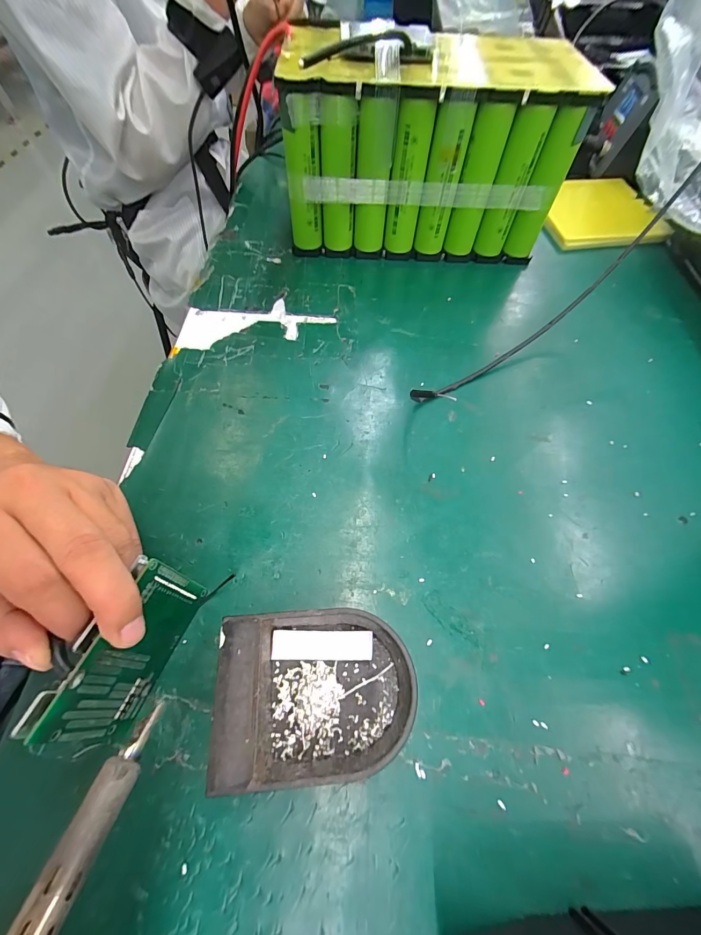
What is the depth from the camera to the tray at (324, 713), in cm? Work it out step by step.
Edge pixels: (212, 704), (417, 704)
Actual span parallel to the image plane ≈ 10.9 cm
Apparent span = 417 − 212 = 205 px
Focal length ≈ 360 px
Distance from the camera = focal length × actual span ÷ apparent span = 360 × 10.9 ÷ 205 = 19.1 cm
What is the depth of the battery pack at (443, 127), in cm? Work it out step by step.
Edge pixels: (278, 92), (612, 92)
Actual span parallel to the image plane ≈ 36.0 cm
Apparent span = 612 − 278 = 334 px
Distance from the camera = focal length × actual span ÷ apparent span = 360 × 36.0 ÷ 334 = 38.8 cm
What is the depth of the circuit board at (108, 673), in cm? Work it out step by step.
Edge pixels: (157, 560), (40, 747)
Actual span parallel to the image plane ≈ 11.3 cm
Apparent span = √((157 − 40)² + (747 − 560)²) = 221 px
Distance from the camera = focal length × actual span ÷ apparent span = 360 × 11.3 ÷ 221 = 18.4 cm
